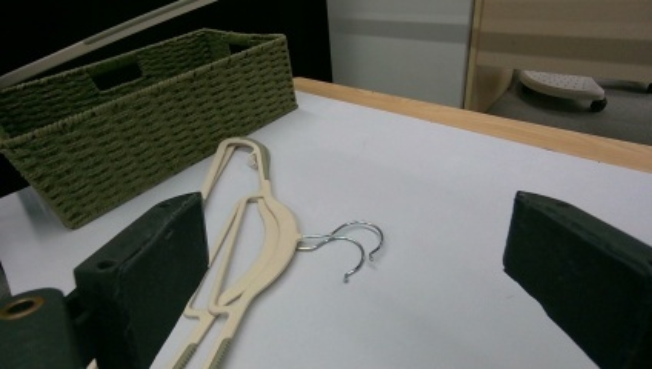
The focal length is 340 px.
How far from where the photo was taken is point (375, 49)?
5.304 feet

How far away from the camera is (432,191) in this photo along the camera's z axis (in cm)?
36.3

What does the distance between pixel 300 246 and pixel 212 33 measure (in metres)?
0.520

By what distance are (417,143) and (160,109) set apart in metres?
0.334

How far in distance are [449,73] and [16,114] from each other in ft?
4.829

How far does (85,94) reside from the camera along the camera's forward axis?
22.10 inches

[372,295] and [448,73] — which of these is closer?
[372,295]

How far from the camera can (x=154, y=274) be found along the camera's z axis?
0.069m

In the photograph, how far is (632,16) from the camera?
1038 mm

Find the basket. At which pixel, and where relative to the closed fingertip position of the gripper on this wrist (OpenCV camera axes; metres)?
[156, 125], offset (-0.224, -0.082, 0.311)

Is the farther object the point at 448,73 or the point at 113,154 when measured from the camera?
the point at 448,73

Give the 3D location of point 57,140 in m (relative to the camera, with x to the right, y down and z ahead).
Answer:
(-0.289, -0.047, 0.358)

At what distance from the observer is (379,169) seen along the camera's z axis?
1.344ft

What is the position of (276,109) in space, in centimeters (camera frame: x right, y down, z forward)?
(-8.1, -12.3, 55.2)

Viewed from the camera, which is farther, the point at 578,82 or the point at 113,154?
the point at 578,82

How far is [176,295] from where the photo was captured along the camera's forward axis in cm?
7.6

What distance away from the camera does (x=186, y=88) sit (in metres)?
0.437

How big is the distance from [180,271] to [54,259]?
38.9 cm
